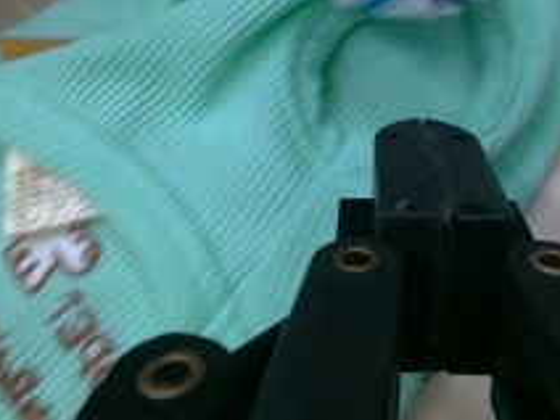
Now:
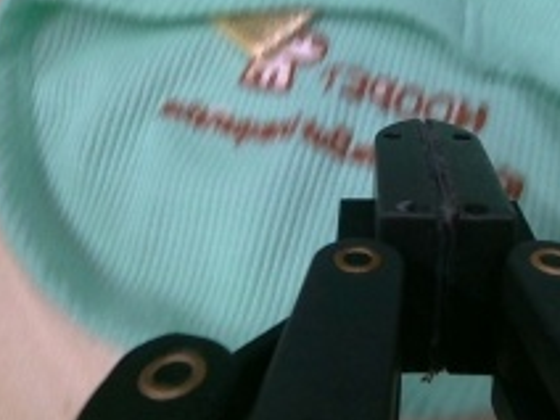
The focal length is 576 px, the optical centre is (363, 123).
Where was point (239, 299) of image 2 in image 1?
out of view
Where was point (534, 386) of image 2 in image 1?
on the gripper
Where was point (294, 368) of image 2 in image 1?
on the gripper
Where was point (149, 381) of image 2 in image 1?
on the gripper
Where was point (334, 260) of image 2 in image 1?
on the gripper
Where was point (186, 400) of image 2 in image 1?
on the gripper
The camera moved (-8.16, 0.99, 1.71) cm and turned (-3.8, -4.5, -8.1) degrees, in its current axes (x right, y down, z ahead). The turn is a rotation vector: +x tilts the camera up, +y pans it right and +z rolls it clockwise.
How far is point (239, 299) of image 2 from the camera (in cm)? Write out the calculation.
Same point in image 1: out of view, so can't triangulate
Depth ≈ 11.3 cm
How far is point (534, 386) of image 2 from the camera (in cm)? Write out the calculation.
Same point in image 1: it moves with the camera, so can't triangulate
Depth ≈ 6.3 cm
